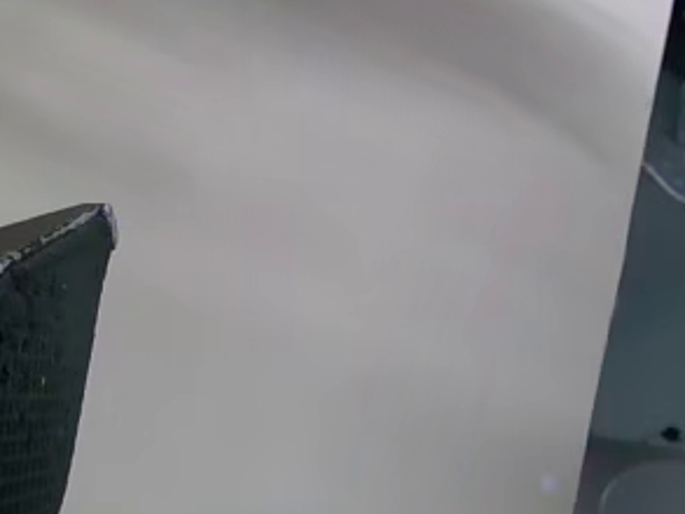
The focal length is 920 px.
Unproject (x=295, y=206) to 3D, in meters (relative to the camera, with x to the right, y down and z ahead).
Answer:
(-0.012, -0.014, 0.253)

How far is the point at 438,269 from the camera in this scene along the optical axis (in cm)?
26.2

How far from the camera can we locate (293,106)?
27.5cm

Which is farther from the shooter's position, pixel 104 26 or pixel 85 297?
pixel 104 26

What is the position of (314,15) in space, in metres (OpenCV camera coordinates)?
(-0.009, -0.081, 0.303)

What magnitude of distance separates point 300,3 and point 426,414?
5.77 inches

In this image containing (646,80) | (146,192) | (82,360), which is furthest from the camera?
(646,80)

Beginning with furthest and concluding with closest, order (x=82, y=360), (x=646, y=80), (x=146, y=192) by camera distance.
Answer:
(x=646, y=80)
(x=146, y=192)
(x=82, y=360)

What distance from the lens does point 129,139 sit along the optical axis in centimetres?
24.4

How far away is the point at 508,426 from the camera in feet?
0.79

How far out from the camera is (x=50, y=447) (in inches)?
3.30

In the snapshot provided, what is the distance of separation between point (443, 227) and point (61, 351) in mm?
194

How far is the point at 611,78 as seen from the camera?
1.167ft

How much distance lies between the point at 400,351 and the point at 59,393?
159mm

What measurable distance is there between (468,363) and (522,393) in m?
0.02

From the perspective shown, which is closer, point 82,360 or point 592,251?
point 82,360

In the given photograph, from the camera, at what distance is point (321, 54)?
29.4 cm

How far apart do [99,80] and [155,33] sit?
2.8cm

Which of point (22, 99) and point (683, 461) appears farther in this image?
point (683, 461)

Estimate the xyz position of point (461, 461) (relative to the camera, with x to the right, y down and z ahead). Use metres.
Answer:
(0.029, 0.049, 0.230)

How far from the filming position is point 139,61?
0.853ft

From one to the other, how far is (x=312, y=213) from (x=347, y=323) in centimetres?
3.5

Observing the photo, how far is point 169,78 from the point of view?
10.28 inches
